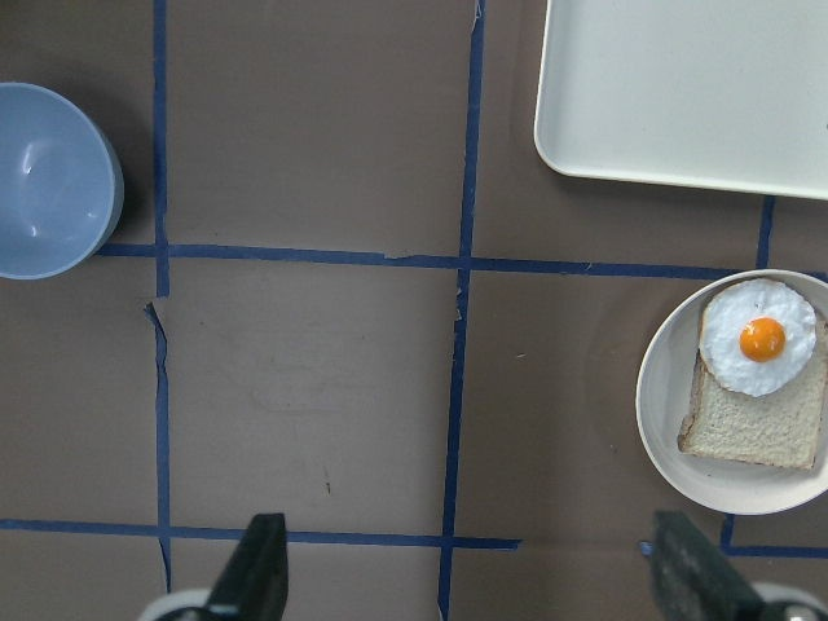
(1) If the image gets a direction arrow showing which way the gripper must move to reach the bread @ (x=771, y=430), does it point right or left?
Solution: Right.
(2) Taking min over x of the image's centre point and the plate @ (x=726, y=485), which would be picked, the object or the centre?
Solution: The centre.
(3) Would the NumPy slice img[:, :img.shape[1] // 2] include the part of the plate @ (x=726, y=485)?
Solution: No.
